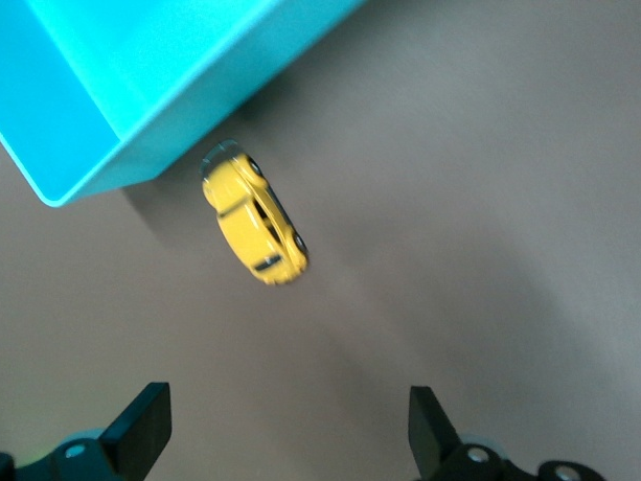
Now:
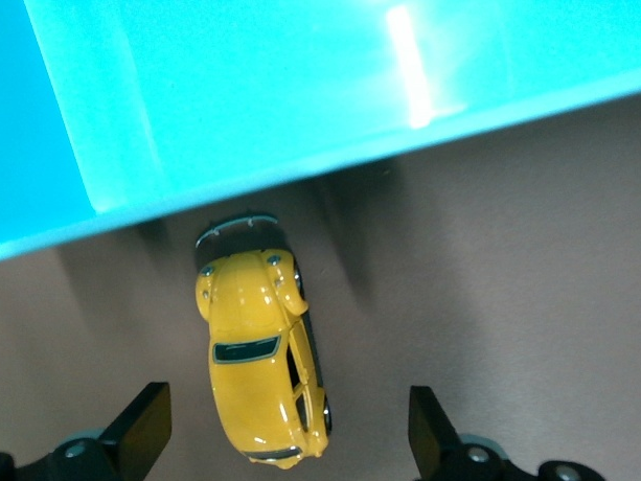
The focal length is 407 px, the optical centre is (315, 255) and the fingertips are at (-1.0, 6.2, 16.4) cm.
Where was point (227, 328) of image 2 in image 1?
[223, 202]
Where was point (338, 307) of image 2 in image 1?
[281, 176]
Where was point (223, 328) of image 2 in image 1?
[221, 203]
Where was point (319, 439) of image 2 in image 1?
[294, 252]
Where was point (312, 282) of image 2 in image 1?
[265, 168]
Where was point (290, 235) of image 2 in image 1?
[244, 146]
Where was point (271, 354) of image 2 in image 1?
[244, 203]
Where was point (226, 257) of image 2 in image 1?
[213, 169]
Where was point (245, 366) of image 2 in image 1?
[234, 214]
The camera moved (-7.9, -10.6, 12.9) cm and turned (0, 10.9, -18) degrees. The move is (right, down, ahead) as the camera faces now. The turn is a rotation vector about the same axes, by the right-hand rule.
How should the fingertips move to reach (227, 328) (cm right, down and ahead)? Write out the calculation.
In image 1: (223, 202)
Lens distortion: small
Without the rotation = (223, 202) rotated by (0, -10.9, 18) degrees = (161, 159)
Disparity in y = 159 - 328 = -169 px
Pixels from centre = 159 - 255 = -96 px
Depth = (focal length * move down - pixels from centre * move ahead) / disparity = (407 * (-10.6) - (-96) * 12.9) / (-169) = (-4314.2 - (-1238.4)) / (-169) = -3075.8 / (-169) = 18.2 cm
Right of the camera = (x - centre x) * depth / focal length = (227 - 315) * 18.2 / 407 = -3.9 cm
Down from the camera = (y - centre y) * depth / focal length = (328 - 255) * 18.2 / 407 = 3.3 cm
Offset = (right, down, depth) - fingertips = (-3.9, 3.3, 18.2) - (-1.0, 6.2, 16.4) = (-2.9, -2.9, 1.8) cm
Would closing now pinch that exact spot? no
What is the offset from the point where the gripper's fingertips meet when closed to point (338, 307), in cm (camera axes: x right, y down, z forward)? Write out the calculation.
In image 1: (281, 176)
Lens distortion: small
Without the rotation = (281, 176) rotated by (0, -10.9, 18) degrees = (229, 155)
Disparity in y = 155 - 307 = -152 px
Pixels from centre = 155 - 255 = -100 px
Depth = (focal length * move down - pixels from centre * move ahead) / disparity = (407 * (-10.6) - (-100) * 12.9) / (-152) = (-4314.2 - (-1290)) / (-152) = -3024.2 / (-152) = 19.9 cm
Right of the camera = (x - centre x) * depth / focal length = (338 - 315) * 19.9 / 407 = 1.1 cm
Down from the camera = (y - centre y) * depth / focal length = (307 - 255) * 19.9 / 407 = 2.5 cm
Offset = (right, down, depth) - fingertips = (1.1, 2.5, 19.9) - (-1.0, 6.2, 16.4) = (2.1, -3.7, 3.5) cm
Would closing now pinch that exact spot? no
